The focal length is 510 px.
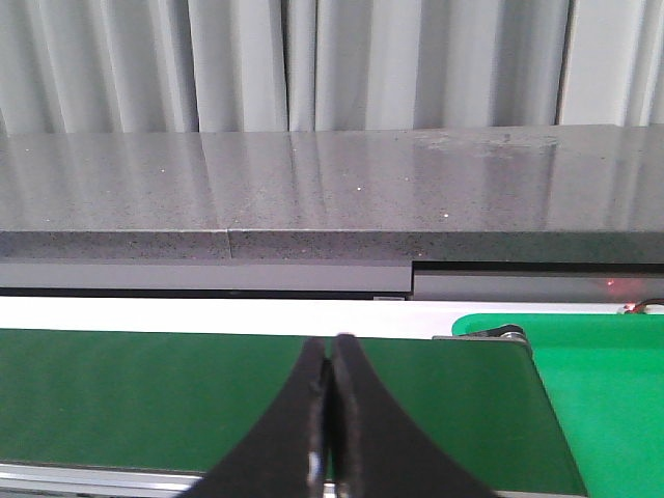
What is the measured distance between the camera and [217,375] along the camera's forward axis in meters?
0.395

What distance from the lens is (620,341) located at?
51.6 cm

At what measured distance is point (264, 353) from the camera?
0.421m

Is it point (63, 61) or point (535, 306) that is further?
point (63, 61)

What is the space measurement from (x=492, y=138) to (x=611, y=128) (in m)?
0.284

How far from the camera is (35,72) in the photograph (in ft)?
4.049

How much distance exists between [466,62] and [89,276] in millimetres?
864

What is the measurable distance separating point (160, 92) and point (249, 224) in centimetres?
72.5

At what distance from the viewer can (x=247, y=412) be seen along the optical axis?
0.357 meters

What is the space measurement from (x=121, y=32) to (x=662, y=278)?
111.6cm

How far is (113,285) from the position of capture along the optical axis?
662mm

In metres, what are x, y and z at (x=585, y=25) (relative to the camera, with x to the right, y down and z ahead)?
(0.520, -0.428, 1.044)

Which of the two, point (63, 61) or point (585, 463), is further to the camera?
point (63, 61)

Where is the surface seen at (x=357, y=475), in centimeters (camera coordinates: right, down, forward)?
(0.4, 3.0, 6.4)

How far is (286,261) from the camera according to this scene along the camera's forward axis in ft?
2.063

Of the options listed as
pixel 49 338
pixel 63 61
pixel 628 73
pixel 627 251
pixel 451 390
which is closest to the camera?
pixel 451 390

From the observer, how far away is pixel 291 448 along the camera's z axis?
7.1cm

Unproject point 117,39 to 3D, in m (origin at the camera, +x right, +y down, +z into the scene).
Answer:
(-0.465, -0.435, 1.137)

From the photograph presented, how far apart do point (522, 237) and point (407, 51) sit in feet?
2.085

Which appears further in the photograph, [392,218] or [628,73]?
[628,73]

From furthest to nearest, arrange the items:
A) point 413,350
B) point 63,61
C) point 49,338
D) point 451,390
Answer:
point 63,61 → point 49,338 → point 413,350 → point 451,390

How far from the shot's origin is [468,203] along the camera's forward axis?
2.198 feet

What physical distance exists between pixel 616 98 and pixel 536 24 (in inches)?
9.12
